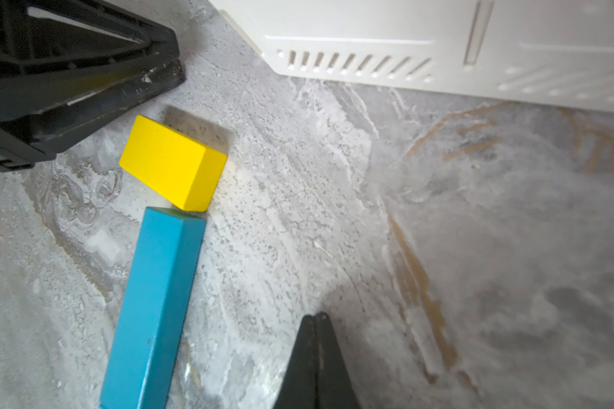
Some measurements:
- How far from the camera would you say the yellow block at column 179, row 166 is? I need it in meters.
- It's 0.123 meters away.
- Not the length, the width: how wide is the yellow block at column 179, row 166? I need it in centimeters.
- Approximately 3.0 centimeters.
